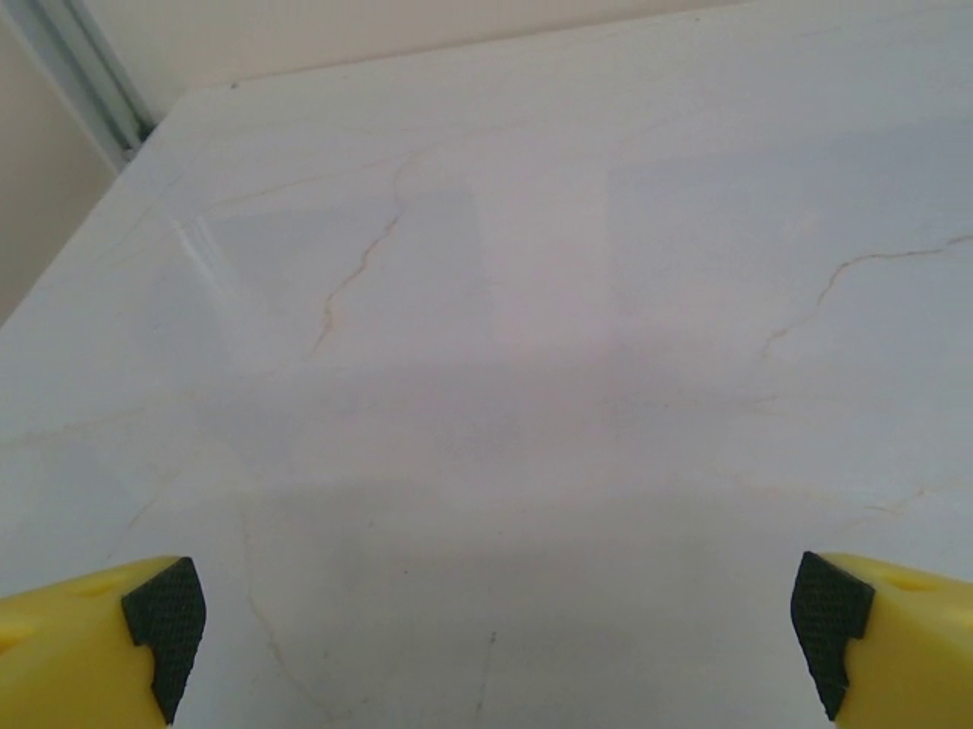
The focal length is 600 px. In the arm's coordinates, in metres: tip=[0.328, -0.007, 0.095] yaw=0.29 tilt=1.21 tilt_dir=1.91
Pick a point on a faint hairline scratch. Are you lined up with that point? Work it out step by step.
Faint hairline scratch: pixel (779, 334)
Spot straight below the gripper: (541, 719)
Offset right in the image ~ 0.099 m
Offset up in the image ~ 0.124 m
Image right, in the arm's axes = (cos(yaw), sin(yaw)) = (cos(0.29), sin(0.29)) = (0.958, 0.286)
Image up, in the arm's axes = (-sin(yaw), cos(yaw)) = (-0.286, 0.958)
Move = offset right * image right + offset up * image up = 0.099 * (0.958, 0.286) + 0.124 * (-0.286, 0.958) = (0.059, 0.147) m
Target = tip + move = (0.328, -0.007) + (0.059, 0.147) = (0.387, 0.140) m
Length of the move = sqrt(0.059**2 + 0.147**2) = 0.158 m
Lined up (within 0.02 m)? 0.158 >= 0.02, so no
